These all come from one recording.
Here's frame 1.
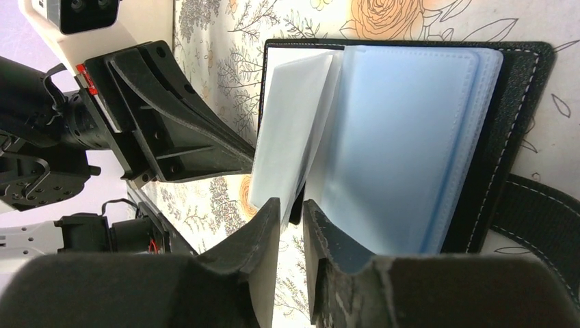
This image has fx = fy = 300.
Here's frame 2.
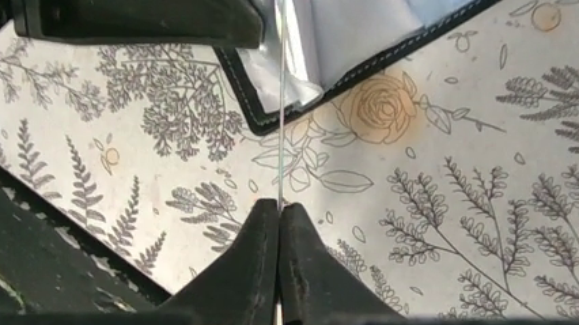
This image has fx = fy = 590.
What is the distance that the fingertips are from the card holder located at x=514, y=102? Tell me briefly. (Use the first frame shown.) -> It's 4 inches.
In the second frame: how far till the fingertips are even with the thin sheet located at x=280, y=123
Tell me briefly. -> That'd be 3 inches.
